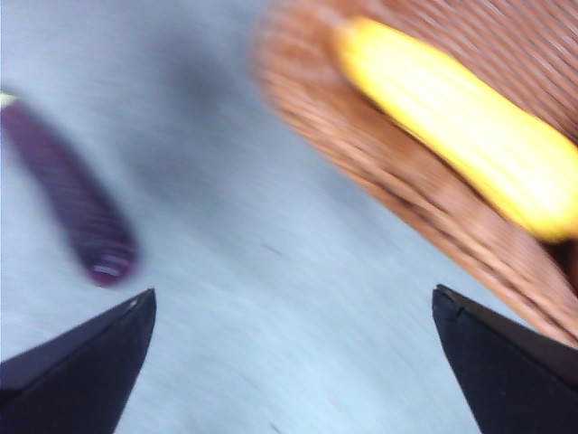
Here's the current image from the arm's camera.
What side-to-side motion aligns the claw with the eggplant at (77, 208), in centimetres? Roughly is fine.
Left 14 centimetres

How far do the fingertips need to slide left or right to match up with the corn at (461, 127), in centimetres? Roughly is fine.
Right 8 centimetres

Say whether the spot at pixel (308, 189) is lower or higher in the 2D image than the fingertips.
Higher

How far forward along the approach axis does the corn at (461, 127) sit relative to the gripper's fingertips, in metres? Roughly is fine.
About 0.10 metres

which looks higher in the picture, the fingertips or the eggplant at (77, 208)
The eggplant at (77, 208)

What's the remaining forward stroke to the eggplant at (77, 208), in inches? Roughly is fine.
About 5 inches

